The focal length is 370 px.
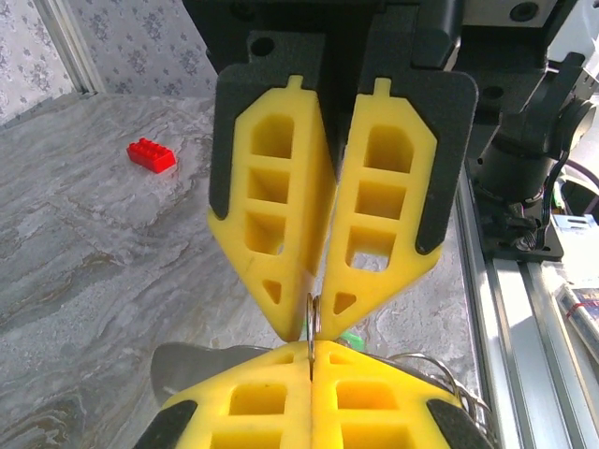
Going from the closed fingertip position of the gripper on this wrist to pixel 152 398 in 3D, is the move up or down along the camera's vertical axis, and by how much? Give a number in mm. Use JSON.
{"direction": "down", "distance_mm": 91}

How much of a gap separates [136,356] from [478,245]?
1.060 ft

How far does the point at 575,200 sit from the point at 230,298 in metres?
0.387

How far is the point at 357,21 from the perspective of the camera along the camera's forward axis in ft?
0.291

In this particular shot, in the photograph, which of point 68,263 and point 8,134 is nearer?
point 68,263

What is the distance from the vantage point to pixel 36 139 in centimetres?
57.4

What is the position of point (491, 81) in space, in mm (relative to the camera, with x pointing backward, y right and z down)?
(-107, 55, -42)

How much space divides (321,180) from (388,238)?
0.029 meters

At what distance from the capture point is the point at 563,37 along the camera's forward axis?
288 mm

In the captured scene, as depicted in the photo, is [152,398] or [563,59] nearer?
[152,398]

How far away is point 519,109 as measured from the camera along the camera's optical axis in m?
0.114

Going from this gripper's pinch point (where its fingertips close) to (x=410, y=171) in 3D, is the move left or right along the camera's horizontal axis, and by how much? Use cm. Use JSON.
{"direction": "right", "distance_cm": 2.3}

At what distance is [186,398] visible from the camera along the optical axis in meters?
0.065

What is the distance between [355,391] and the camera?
0.072 metres

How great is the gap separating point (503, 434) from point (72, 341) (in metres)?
0.330

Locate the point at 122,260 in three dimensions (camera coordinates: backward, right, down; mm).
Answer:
(-368, -183, 36)

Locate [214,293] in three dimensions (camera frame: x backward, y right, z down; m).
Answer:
(-0.331, -0.080, 0.061)

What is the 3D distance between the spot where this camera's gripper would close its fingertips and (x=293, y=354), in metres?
0.012

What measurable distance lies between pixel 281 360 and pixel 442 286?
27.4 cm

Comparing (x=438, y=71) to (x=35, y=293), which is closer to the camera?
(x=438, y=71)

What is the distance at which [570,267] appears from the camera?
333 mm

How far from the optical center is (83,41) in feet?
2.403

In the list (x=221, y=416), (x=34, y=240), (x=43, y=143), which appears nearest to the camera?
(x=221, y=416)

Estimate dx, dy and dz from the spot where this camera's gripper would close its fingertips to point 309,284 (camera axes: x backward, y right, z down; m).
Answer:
(-0.014, 0.000, -0.018)

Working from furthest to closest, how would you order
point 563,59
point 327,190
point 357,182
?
point 563,59 → point 327,190 → point 357,182

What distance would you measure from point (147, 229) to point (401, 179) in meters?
0.372

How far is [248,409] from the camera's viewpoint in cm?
7.3
